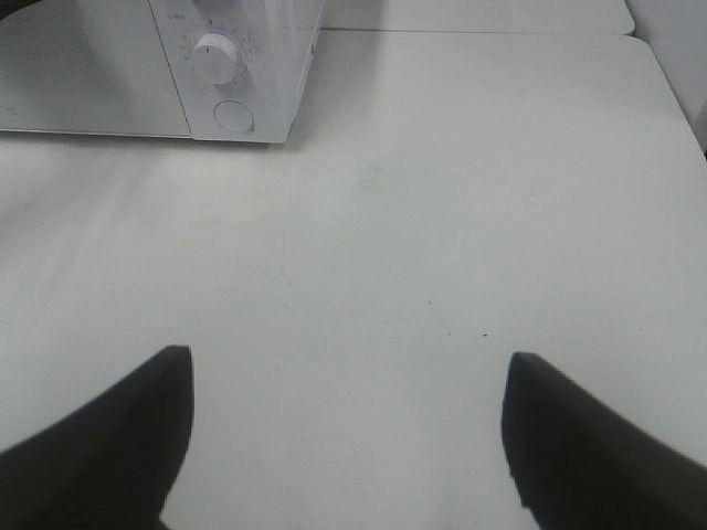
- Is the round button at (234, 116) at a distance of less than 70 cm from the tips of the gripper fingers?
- Yep.
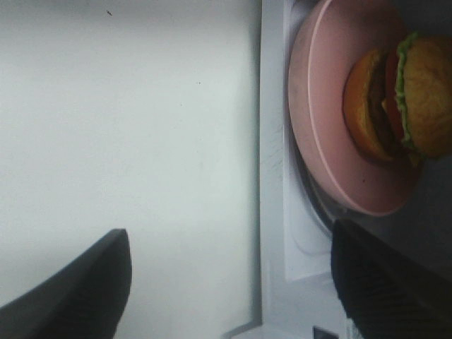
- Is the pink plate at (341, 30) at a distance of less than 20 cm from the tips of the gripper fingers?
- Nope.
